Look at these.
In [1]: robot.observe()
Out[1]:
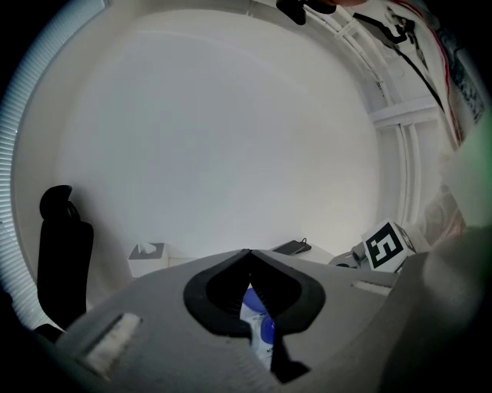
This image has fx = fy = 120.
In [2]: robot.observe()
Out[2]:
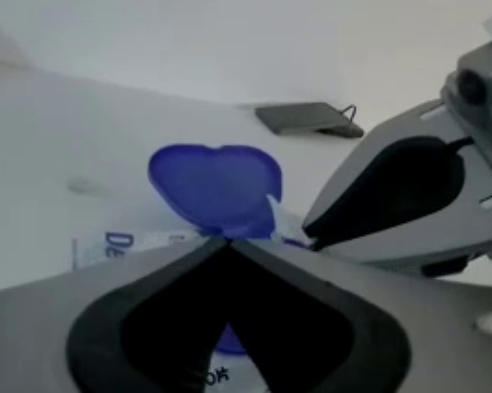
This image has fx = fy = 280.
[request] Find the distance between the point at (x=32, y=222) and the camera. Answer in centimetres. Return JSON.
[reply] {"value_cm": 16.8}
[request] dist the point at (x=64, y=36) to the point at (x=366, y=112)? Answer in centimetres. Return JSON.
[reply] {"value_cm": 59.5}
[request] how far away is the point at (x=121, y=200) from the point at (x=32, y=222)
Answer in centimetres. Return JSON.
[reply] {"value_cm": 7.1}
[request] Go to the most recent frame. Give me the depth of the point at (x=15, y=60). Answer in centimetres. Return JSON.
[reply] {"value_cm": 29.1}
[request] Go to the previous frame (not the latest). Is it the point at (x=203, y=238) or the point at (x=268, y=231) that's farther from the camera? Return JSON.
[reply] {"value": "point at (x=268, y=231)"}
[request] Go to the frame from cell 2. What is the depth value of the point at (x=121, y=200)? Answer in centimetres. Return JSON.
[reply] {"value_cm": 22.0}
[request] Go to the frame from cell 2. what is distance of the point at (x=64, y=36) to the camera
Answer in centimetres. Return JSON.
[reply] {"value_cm": 29.5}
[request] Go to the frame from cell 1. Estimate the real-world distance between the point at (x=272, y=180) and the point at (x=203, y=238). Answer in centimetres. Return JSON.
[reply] {"value_cm": 37.5}
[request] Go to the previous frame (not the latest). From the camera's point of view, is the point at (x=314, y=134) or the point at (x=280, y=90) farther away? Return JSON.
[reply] {"value": "point at (x=314, y=134)"}
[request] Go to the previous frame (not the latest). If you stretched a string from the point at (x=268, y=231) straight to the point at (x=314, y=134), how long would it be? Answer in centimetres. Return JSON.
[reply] {"value_cm": 59.0}
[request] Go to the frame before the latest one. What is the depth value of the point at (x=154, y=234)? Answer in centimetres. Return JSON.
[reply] {"value_cm": 37.4}
